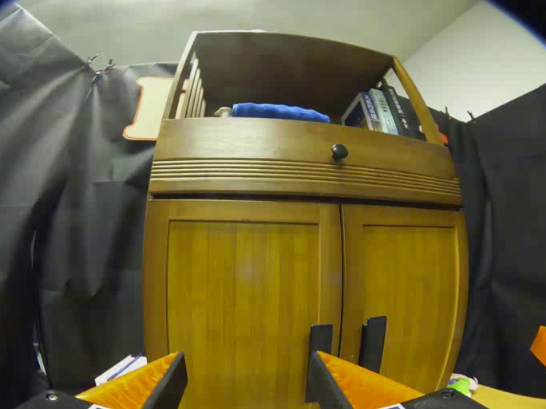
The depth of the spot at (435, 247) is 37.5 centimeters.
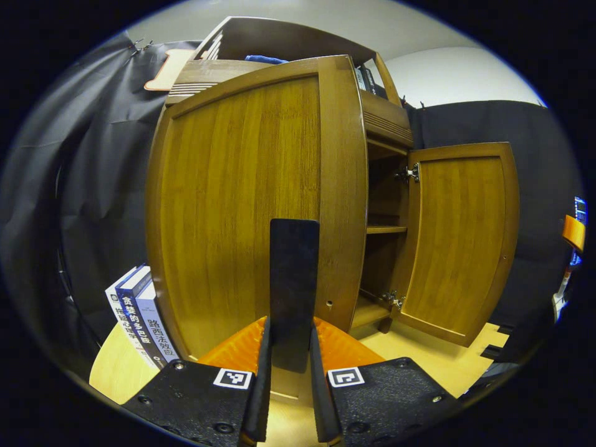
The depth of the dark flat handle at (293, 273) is 11.0 centimeters.
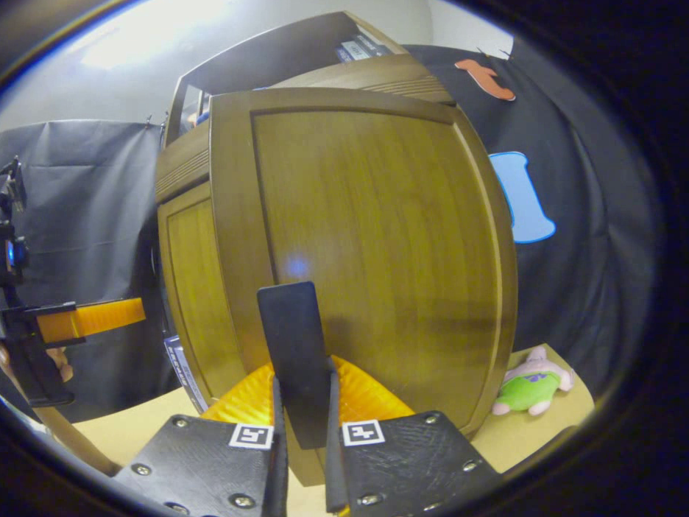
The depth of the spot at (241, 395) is 8.9 centimeters.
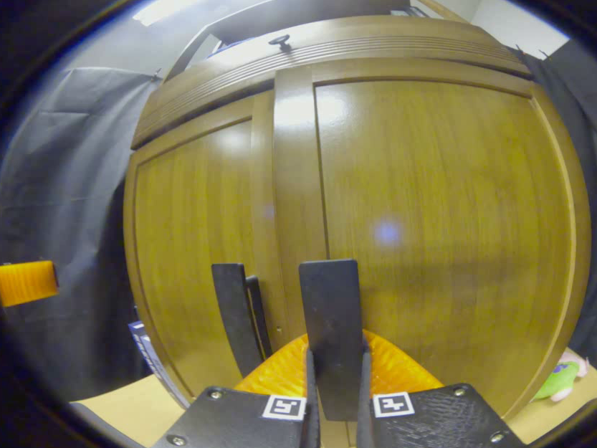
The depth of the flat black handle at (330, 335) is 10.9 centimeters.
